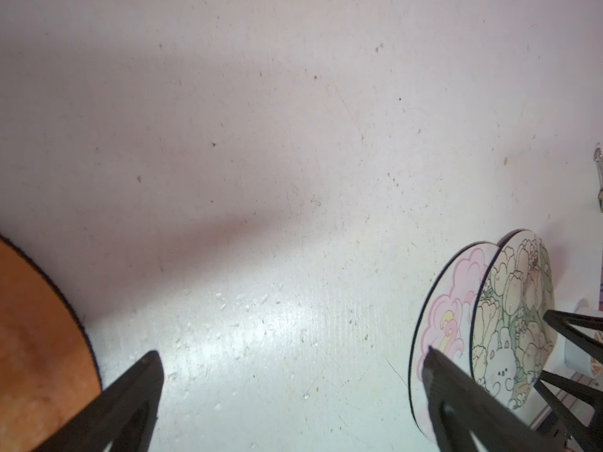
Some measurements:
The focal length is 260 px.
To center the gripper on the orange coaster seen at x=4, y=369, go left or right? left
